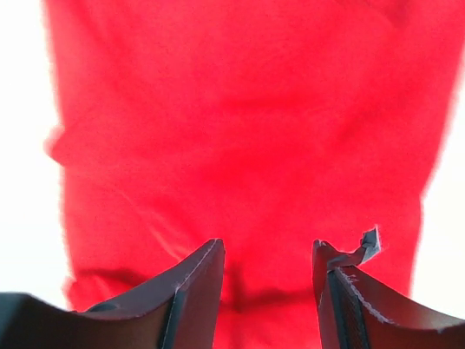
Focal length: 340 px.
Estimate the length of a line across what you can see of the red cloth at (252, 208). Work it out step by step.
Real size ≈ 22.4 cm
Endpoints: (63, 208), (420, 208)
Size in pixels = 420 - 63 = 357 px
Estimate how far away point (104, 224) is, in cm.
21.6
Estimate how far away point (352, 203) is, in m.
0.191
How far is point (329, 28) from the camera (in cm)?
16.8
